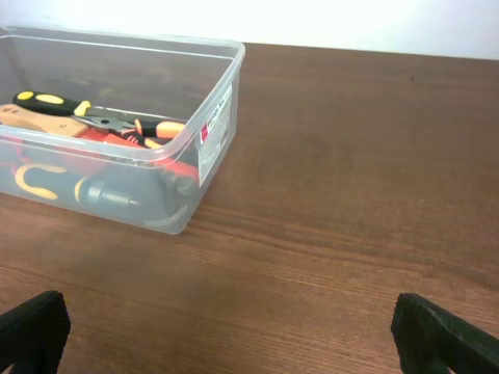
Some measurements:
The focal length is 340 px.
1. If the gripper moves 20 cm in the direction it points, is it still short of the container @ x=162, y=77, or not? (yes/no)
yes
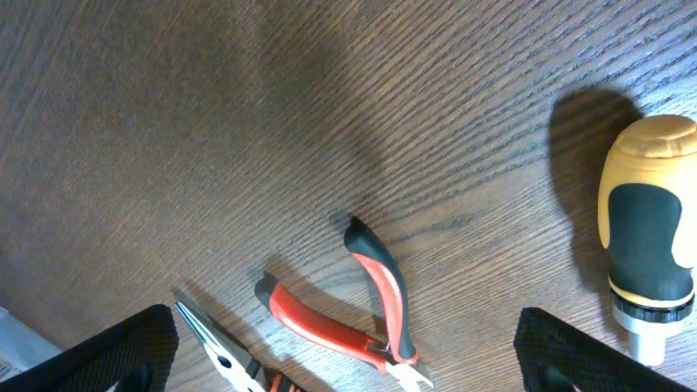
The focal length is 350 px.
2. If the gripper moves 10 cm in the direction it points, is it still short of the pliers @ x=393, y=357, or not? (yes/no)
no
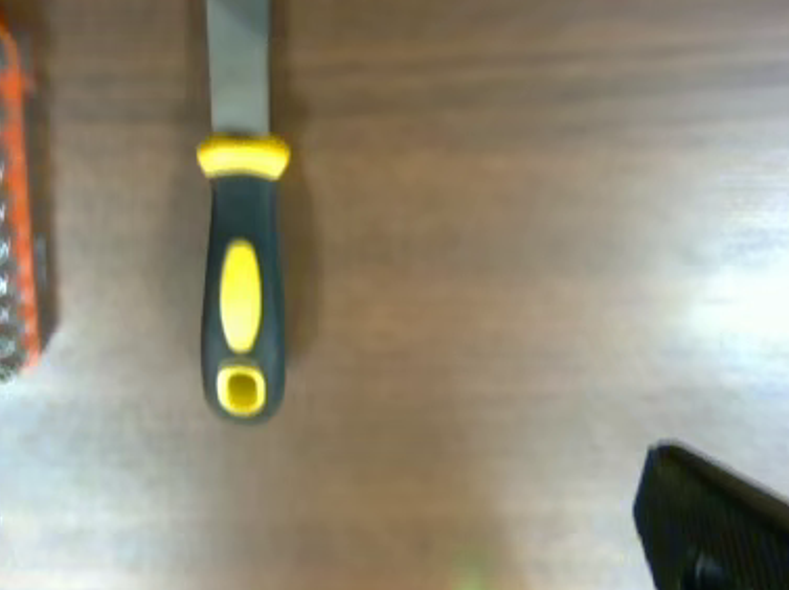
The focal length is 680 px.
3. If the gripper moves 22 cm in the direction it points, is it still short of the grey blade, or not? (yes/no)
no
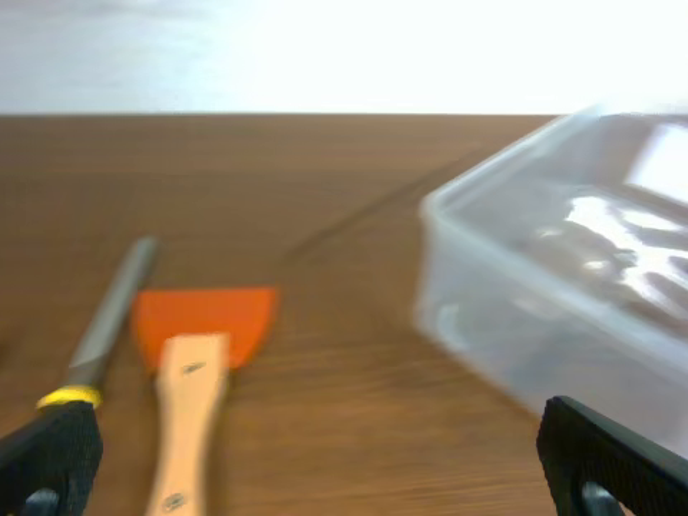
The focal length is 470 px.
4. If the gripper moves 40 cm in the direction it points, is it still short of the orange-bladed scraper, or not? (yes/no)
no
